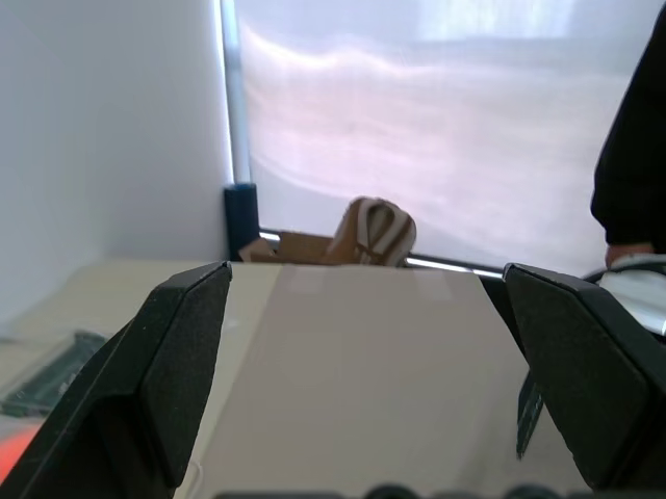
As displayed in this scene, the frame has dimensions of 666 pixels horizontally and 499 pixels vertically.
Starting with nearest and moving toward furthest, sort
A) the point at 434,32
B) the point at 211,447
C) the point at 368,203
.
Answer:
the point at 211,447 < the point at 434,32 < the point at 368,203

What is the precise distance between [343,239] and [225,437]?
92.4 cm

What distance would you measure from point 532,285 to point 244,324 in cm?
57.8

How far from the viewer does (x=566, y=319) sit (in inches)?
3.06

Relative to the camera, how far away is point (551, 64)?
101.7 cm

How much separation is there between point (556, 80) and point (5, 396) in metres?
1.26

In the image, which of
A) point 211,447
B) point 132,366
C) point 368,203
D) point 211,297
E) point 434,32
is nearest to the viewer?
point 132,366

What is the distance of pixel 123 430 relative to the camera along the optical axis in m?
0.06

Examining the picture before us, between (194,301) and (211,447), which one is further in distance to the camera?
(211,447)

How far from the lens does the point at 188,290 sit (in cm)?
7.8

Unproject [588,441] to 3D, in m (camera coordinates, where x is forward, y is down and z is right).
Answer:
(0.072, 0.034, 0.046)

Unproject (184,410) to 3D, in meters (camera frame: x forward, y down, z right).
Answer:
(0.073, 0.029, -0.027)

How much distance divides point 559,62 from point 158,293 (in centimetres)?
120.8

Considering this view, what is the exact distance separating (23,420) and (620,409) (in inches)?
20.86

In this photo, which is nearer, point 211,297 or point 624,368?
point 624,368

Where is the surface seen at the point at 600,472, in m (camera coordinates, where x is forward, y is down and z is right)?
(0.069, 0.038, 0.046)

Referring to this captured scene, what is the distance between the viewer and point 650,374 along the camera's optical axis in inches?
2.38

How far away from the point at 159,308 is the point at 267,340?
1.754 ft

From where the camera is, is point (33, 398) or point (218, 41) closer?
point (33, 398)

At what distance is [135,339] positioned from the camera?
0.07 metres

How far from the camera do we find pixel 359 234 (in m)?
1.29

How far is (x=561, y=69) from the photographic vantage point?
3.327 ft

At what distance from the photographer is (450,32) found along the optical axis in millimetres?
1062
